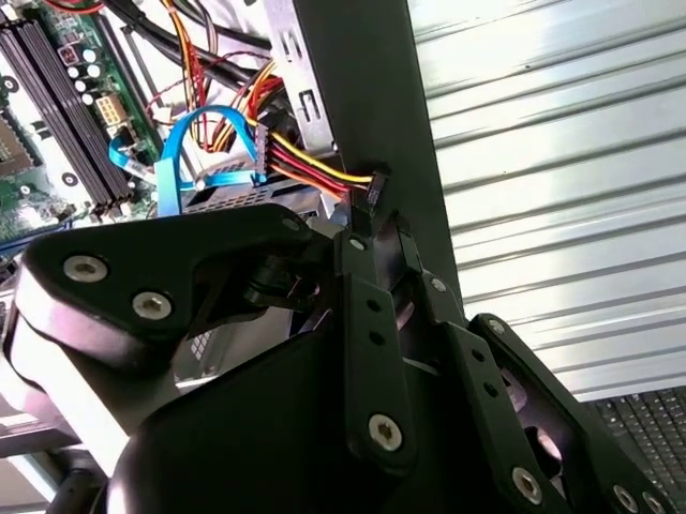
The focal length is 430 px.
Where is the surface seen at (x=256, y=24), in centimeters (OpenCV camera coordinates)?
(-5.9, -16.1, 29.3)

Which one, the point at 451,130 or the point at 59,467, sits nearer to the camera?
the point at 451,130

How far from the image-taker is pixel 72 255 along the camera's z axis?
0.07m

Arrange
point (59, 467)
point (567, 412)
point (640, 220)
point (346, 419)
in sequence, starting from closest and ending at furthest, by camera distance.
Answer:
point (346, 419) → point (567, 412) → point (640, 220) → point (59, 467)

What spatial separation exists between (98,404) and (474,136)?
1.069 ft

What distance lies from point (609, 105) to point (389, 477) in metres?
0.36

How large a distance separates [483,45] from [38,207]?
0.38 meters

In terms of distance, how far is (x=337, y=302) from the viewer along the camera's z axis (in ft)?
0.32

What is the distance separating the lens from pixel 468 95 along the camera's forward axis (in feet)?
1.04

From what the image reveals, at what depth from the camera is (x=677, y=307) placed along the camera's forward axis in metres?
0.41

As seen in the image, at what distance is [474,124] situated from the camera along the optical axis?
0.33m

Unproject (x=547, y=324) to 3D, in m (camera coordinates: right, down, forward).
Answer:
(0.208, 0.071, 0.428)

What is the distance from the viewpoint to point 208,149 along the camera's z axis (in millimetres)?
286

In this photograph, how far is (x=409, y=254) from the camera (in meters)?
0.14

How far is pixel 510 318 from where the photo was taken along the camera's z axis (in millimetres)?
426

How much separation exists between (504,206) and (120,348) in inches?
13.79

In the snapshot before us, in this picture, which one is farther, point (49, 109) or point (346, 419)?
point (49, 109)
